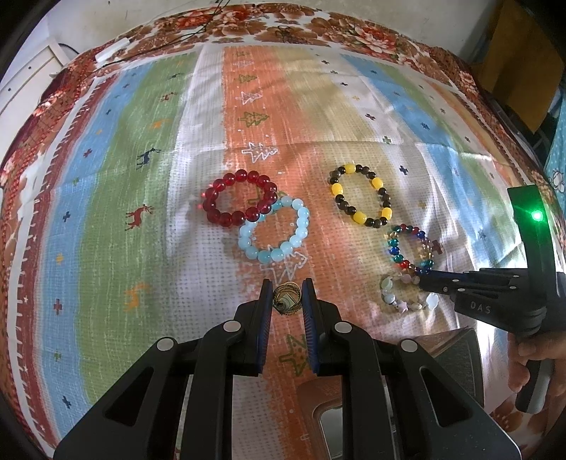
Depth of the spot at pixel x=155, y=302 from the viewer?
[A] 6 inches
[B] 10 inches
A
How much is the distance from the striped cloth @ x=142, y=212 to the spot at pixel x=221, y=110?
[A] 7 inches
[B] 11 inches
A
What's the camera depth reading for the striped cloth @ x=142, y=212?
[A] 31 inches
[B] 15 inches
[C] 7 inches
C
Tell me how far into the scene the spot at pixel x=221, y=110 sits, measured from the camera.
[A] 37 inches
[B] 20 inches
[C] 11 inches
C
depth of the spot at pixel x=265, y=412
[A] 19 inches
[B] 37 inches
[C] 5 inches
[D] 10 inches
C
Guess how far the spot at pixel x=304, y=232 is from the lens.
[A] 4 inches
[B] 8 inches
B
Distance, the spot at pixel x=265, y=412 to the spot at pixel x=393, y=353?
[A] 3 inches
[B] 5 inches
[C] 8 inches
B
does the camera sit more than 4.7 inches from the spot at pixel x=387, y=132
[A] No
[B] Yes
B
